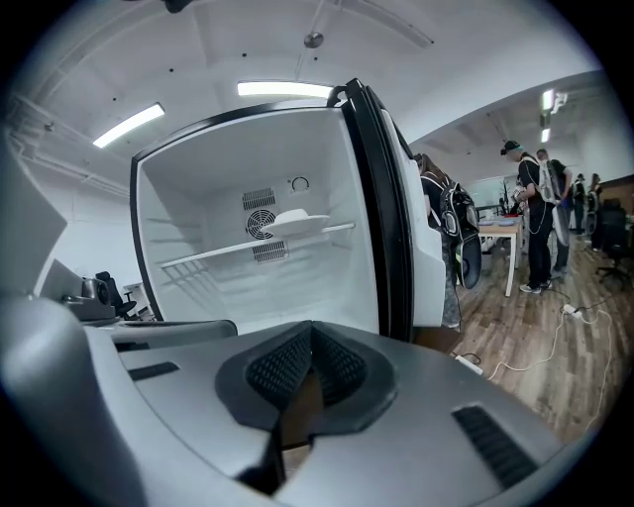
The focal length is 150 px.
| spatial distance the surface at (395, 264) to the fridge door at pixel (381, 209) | 80 mm |
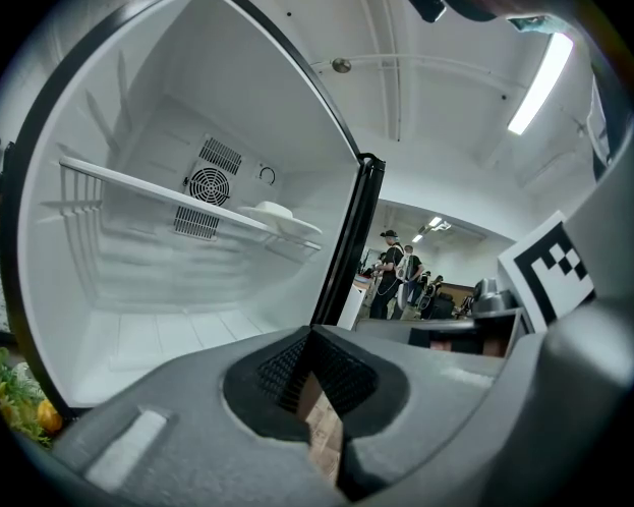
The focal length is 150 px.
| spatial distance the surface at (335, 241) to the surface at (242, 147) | 298 mm |
